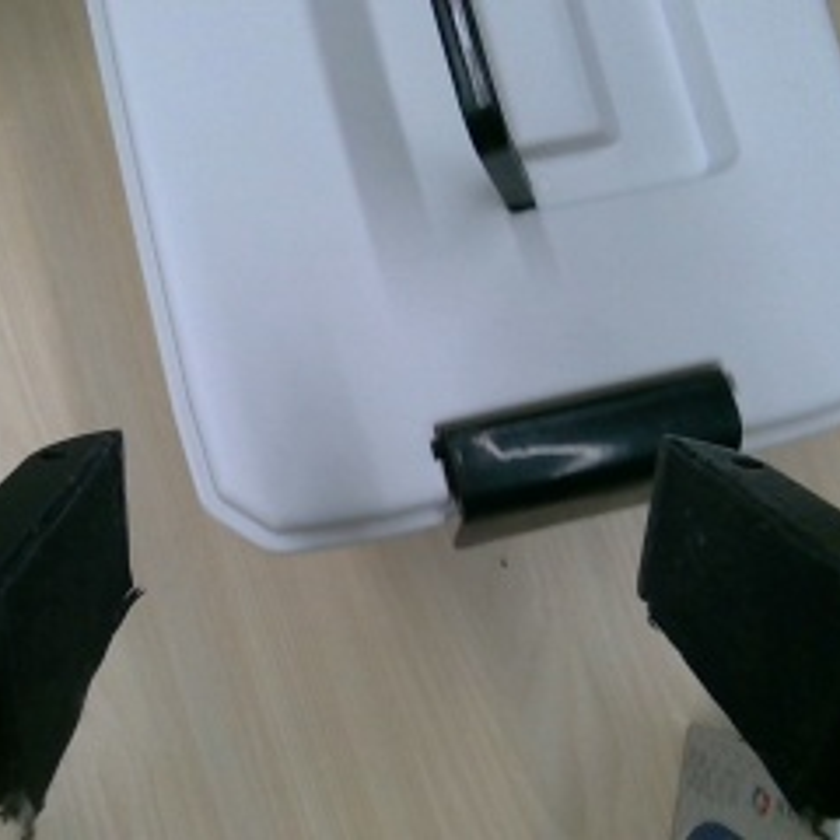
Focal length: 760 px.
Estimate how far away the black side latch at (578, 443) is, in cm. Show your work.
Actual span: about 6.8 cm
Endpoints: (446, 477), (738, 402)
Apparent span = sqrt((738 - 446)^2 + (477 - 402)^2) = 301 px
Depth = focal length * actual span / apparent span = 760 * 6.8 / 301 = 17.2 cm
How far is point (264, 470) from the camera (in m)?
0.165
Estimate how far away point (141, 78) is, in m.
0.172
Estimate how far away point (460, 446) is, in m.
0.164
